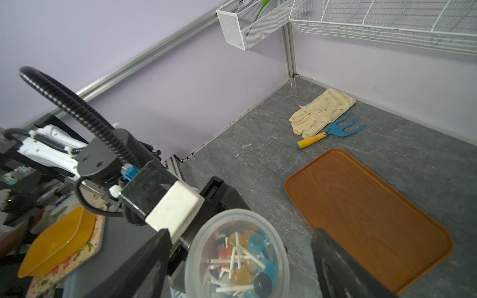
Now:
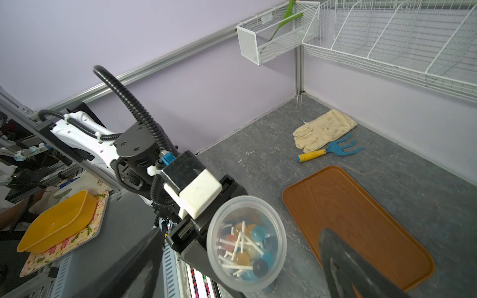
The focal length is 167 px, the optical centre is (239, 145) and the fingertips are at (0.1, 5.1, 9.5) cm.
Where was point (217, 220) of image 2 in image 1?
[199, 242]
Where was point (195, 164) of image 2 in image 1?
[163, 177]
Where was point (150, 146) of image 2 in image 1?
[114, 159]
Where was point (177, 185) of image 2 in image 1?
[141, 209]
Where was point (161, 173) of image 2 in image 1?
[121, 195]
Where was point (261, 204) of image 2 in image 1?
[249, 216]
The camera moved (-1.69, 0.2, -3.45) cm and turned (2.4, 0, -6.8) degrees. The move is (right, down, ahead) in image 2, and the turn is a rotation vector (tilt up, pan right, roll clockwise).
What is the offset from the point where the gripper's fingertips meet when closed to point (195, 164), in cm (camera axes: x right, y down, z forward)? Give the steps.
Match in image 1: (163, 177)
Lens distortion: small
Without the rotation = (163, 177) rotated by (-2.4, 0, 6.8) degrees = (159, 175)
Parallax in x = 159 - 195 = -36 px
Pixels from centre = 159 - 239 = -80 px
Depth = (focal length × move right - pixels from centre × move ahead) / parallax = (167 × (-1.69) - (-80) × (-3.45)) / (-36) = (-282.23 - 276) / (-36) = -558.23 / (-36) = 15.5 cm
Right of the camera = (x - centre x) × depth / focal length = (195 - 239) × 15.5 / 167 = -4.1 cm
Down from the camera = (y - centre y) × depth / focal length = (164 - 145) × 15.5 / 167 = 1.8 cm
From the fingertips = (right, down, depth) - fingertips = (-4.1, 1.8, 15.5) - (0.1, 5.1, 9.5) = (-4.2, -3.3, 6.0) cm
Between the fingers? no
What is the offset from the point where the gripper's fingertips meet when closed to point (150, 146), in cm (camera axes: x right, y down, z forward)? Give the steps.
Match in image 1: (114, 159)
Lens distortion: small
Without the rotation = (114, 159) rotated by (-2.4, 0, 6.8) degrees = (112, 151)
Parallax in x = 112 - 150 = -38 px
Pixels from centre = 112 - 239 = -127 px
Depth = (focal length × move right - pixels from centre × move ahead) / parallax = (167 × (-1.69) - (-127) × (-3.45)) / (-38) = (-282.23 - 438.15) / (-38) = -720.38 / (-38) = 19.0 cm
Right of the camera = (x - centre x) × depth / focal length = (150 - 239) × 19.0 / 167 = -10.1 cm
Down from the camera = (y - centre y) × depth / focal length = (146 - 145) × 19.0 / 167 = 0.1 cm
From the fingertips = (right, down, depth) - fingertips = (-10.1, 0.1, 19.0) - (0.1, 5.1, 9.5) = (-10.2, -5.0, 9.5) cm
Between the fingers? no
